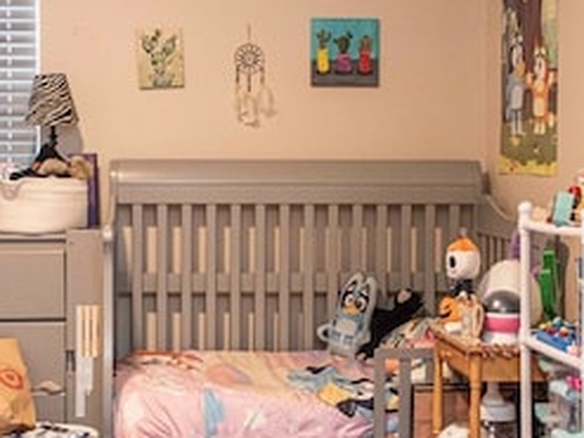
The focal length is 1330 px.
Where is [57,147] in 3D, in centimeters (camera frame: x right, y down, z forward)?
(-85, -26, 482)

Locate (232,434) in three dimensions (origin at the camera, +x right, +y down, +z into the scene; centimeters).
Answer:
(-17, 63, 386)

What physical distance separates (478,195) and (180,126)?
3.61 feet

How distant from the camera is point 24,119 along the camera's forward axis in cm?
485

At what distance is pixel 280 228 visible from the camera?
15.5 ft

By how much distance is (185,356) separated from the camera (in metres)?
4.53

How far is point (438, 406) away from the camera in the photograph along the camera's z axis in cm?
380

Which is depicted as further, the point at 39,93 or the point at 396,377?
the point at 39,93

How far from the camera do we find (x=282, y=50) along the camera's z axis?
493 centimetres

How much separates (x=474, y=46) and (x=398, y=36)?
0.95 ft

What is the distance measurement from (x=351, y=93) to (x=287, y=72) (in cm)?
25

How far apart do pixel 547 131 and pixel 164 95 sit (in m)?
1.40

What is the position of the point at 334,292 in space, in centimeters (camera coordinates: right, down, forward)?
(15, 26, 474)

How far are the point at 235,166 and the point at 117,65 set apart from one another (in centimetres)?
59

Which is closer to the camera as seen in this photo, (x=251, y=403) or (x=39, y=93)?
(x=251, y=403)

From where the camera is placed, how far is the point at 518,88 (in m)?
4.59

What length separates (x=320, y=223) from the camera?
482cm

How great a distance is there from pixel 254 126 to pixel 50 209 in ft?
3.23

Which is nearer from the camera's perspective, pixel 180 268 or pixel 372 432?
pixel 372 432

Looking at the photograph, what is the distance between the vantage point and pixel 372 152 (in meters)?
4.98

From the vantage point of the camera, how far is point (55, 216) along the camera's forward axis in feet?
13.9
